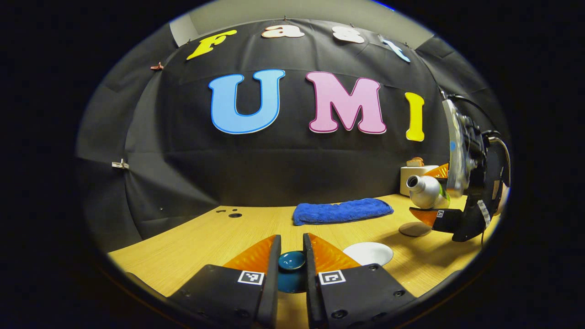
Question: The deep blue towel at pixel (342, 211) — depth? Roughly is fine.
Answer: 19 inches

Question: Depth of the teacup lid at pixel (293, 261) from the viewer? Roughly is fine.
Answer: 3 inches

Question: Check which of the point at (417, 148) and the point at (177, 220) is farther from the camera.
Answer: The point at (417, 148)

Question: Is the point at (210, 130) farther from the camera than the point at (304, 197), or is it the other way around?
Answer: The point at (304, 197)

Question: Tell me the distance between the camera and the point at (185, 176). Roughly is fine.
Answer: 22 inches

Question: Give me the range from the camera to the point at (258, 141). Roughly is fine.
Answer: 22 inches

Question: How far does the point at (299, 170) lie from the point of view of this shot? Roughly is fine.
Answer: 24 inches

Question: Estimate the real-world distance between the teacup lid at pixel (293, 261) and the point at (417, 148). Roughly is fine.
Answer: 35 inches

